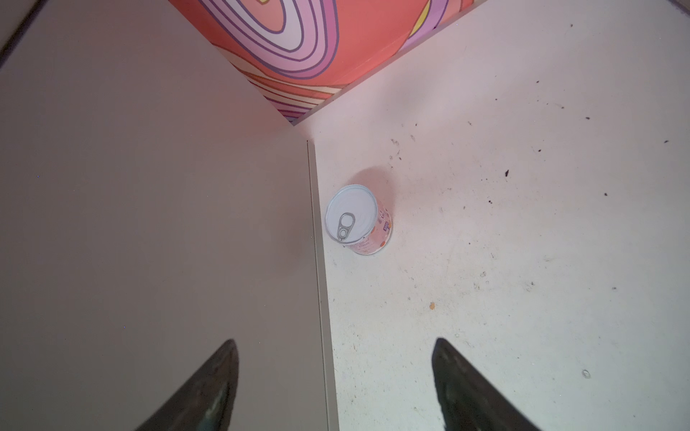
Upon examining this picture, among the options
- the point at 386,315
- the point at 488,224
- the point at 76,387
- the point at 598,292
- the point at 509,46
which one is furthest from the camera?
the point at 509,46

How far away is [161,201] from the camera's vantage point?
0.631 ft

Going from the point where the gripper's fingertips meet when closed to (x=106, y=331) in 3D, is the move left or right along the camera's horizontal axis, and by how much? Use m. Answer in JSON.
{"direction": "left", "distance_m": 0.131}

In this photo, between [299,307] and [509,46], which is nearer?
[299,307]

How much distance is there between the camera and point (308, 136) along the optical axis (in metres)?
0.488

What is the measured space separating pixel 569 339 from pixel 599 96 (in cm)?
23.9

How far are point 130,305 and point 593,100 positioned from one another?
0.458 meters

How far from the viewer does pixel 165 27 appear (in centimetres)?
24.3

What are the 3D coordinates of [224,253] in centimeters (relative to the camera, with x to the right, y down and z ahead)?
(-10.1, 3.5, 23.0)

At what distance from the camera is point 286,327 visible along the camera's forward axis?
0.274 metres

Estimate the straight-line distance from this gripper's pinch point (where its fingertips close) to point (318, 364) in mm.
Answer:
242

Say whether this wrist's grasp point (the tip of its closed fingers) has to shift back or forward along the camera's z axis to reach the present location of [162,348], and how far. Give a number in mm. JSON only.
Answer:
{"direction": "forward", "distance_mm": 70}

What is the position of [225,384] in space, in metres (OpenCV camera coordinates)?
(-0.035, 0.054, 0.082)

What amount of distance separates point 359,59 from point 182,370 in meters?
0.505

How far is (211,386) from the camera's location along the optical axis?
0.238 feet

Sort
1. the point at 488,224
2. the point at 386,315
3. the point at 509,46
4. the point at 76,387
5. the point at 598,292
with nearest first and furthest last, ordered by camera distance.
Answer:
the point at 76,387 < the point at 598,292 < the point at 488,224 < the point at 386,315 < the point at 509,46

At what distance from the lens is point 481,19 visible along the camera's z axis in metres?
0.364

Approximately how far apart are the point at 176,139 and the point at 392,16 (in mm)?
397

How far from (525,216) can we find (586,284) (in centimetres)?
7.4

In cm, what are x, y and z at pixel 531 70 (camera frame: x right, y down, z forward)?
(25.2, -16.9, 30.3)

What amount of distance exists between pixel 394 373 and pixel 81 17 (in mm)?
413

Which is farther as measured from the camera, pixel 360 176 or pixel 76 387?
pixel 360 176

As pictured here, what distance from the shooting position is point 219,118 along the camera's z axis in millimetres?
273

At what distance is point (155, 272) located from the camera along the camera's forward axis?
17.4 cm

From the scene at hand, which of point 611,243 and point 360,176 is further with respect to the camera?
point 360,176

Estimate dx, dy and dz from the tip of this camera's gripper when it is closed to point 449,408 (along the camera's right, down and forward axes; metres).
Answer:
(0.041, 0.011, -0.014)

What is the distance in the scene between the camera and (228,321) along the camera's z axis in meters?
0.213
